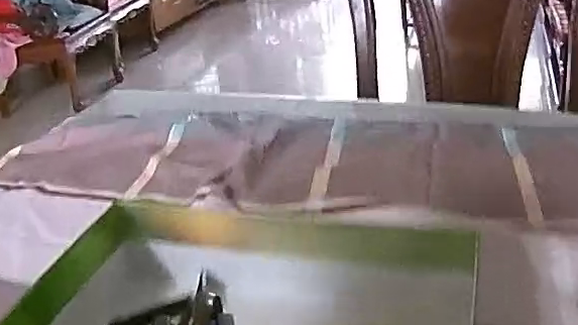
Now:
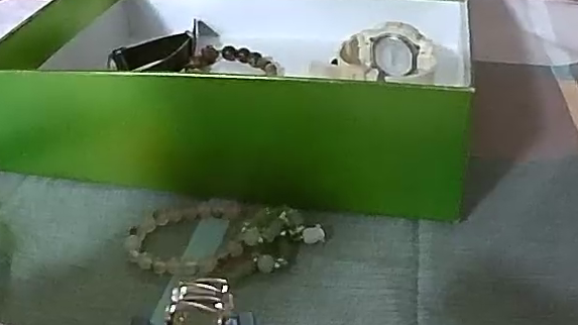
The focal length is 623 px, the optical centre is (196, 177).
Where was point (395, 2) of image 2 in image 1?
[402, 278]
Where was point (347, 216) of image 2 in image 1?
out of view
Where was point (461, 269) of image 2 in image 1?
out of view
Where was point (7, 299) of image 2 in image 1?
out of view
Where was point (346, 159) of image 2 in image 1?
out of view
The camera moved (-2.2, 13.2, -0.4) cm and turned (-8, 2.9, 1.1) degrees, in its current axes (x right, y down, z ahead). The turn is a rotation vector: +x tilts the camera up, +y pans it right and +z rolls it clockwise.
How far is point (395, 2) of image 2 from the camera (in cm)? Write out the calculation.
Same point in image 1: (402, 278)
Lens distortion: too large to triangulate
Estimated depth ~ 42.5 cm
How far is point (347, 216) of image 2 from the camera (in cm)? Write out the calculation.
Same point in image 1: out of view, so can't triangulate
Estimated depth ~ 30.4 cm
